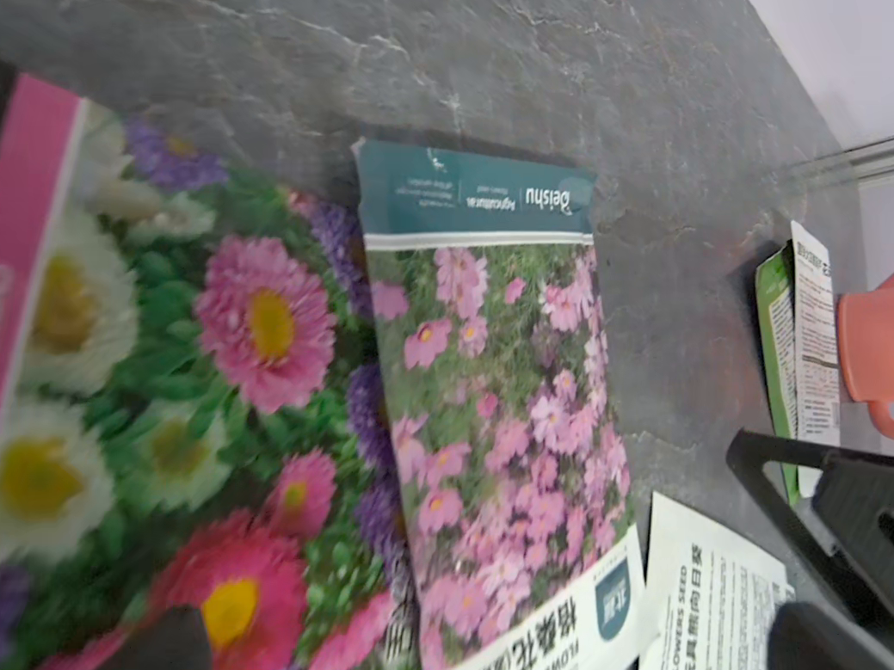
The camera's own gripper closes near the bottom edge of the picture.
Q1. Looking at the image, how far left or right of the fingertips is the mixed-flower packet at (179, 355), in cm?
A1. 6.1 cm left

Q2. In the wrist image, what vertical offset does the mixed-flower packet at (179, 355) have from the end effector's pointing axis, in cm?
A2. 2.7 cm up

Q3. Along the viewing direction, how far away is the mixed-flower packet at (179, 355), in cm?
A3. Roughly 11.9 cm

